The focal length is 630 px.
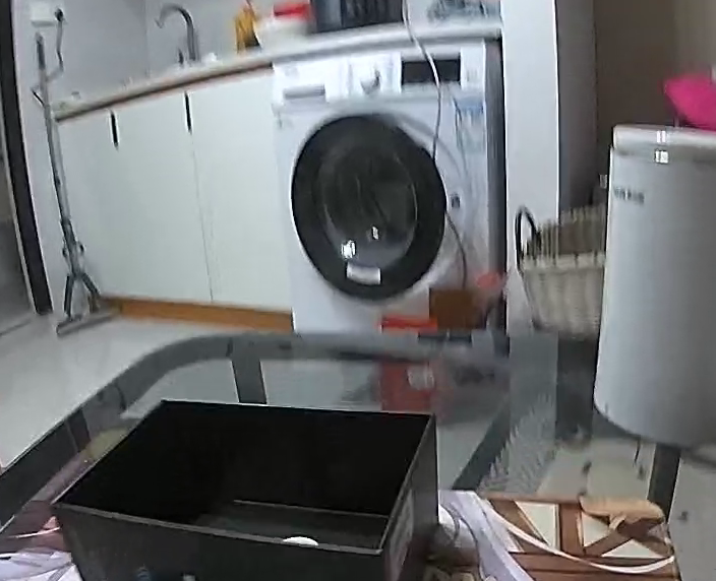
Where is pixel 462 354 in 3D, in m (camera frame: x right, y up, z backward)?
(0.104, -0.064, -0.616)

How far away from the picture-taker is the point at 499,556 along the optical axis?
1.032 ft

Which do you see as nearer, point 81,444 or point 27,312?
point 81,444

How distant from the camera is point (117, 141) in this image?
84.59 inches

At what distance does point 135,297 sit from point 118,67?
41.48 inches

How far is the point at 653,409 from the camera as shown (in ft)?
1.385

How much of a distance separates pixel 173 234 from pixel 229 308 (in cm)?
34.1

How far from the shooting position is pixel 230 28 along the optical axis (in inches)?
92.56

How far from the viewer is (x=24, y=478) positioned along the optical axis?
45.8cm

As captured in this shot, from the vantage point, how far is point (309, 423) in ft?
1.124

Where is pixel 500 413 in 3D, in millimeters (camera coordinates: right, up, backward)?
(115, -98, -487)

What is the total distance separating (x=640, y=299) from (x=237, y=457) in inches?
11.72

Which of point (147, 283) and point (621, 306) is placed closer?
point (621, 306)

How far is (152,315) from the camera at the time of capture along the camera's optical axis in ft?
7.615

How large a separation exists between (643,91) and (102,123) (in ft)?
6.053

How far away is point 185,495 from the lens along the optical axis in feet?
1.205

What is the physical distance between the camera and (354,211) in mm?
1651

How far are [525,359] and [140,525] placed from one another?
0.425 m

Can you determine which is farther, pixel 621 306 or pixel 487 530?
pixel 621 306

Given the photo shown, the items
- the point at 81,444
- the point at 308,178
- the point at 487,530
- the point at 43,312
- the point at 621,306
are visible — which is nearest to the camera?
the point at 487,530

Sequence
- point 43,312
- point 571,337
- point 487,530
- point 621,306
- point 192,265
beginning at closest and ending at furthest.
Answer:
point 487,530 < point 621,306 < point 571,337 < point 192,265 < point 43,312

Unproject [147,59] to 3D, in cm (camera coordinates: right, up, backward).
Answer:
(-95.0, 109.1, -261.2)

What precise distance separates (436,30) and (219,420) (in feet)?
4.301
